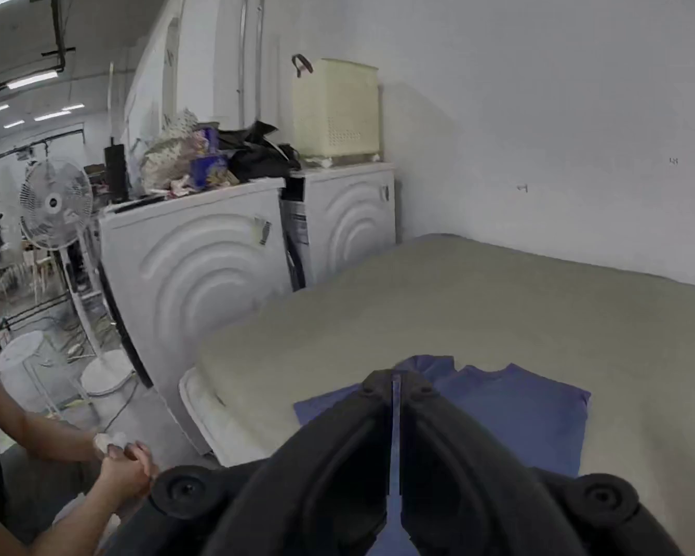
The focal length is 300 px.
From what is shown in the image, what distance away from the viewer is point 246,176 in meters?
0.897

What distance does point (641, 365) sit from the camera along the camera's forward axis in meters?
0.389

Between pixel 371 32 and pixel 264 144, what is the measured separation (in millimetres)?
990

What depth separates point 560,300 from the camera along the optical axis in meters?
0.687

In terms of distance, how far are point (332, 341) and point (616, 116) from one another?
4.081 feet

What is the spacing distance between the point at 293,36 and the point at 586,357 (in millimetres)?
2252

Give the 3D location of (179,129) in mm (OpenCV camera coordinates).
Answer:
(-542, -436, 756)

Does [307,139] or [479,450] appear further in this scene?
[307,139]

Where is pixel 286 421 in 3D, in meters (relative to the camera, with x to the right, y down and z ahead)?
(-0.107, 0.238, 0.455)

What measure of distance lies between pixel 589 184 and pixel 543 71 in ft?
1.635

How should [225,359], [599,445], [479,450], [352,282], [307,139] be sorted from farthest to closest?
[307,139]
[352,282]
[225,359]
[599,445]
[479,450]

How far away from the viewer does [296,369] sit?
0.572m

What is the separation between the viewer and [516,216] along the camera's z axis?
3.595 feet

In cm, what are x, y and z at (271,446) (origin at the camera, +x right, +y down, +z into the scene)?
(-13.1, 27.2, 42.7)

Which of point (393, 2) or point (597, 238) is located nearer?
point (597, 238)

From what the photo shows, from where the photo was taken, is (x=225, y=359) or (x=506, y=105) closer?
(x=225, y=359)

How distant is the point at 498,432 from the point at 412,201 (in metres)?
1.252

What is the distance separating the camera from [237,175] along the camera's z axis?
2.968 ft

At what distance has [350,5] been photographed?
123.7cm

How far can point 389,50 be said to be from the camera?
1.209 m

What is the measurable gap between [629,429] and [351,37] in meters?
2.005

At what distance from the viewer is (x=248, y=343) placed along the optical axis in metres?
0.661

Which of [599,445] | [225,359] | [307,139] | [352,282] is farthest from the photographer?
[307,139]
